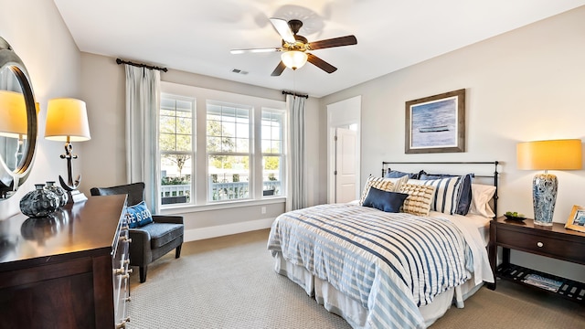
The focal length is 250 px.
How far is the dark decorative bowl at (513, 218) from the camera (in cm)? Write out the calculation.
Opposite edges: (504, 216), (526, 219)
Actual size ≈ 22.9 cm
Size in pixels = √((526 − 504)² + (219 − 216)²) = 22 px
Distance from the camera = focal length × actual size ÷ size in pixels = 250 × 22.9 ÷ 22 = 260.2 cm
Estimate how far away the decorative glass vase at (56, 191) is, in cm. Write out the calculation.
Opposite edges: (47, 181), (65, 205)
Actual size ≈ 18.8 cm
Size in pixels = √((65 − 47)² + (205 − 181)²) = 30 px
Distance from the camera = focal length × actual size ÷ size in pixels = 250 × 18.8 ÷ 30 = 156.7 cm
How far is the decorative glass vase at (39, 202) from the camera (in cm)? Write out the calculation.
Opposite edges: (19, 202), (59, 202)
Actual size ≈ 20.2 cm
Size in pixels = 59 − 19 = 40 px
Distance from the camera = focal length × actual size ÷ size in pixels = 250 × 20.2 ÷ 40 = 126.2 cm
